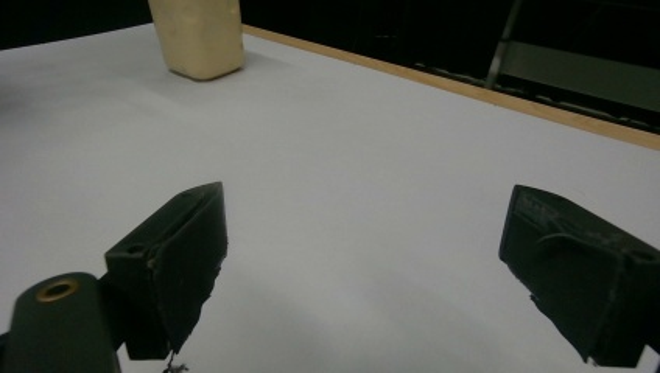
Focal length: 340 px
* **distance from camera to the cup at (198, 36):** 38 centimetres
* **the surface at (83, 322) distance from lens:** 5 centimetres
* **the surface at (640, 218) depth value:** 25 centimetres
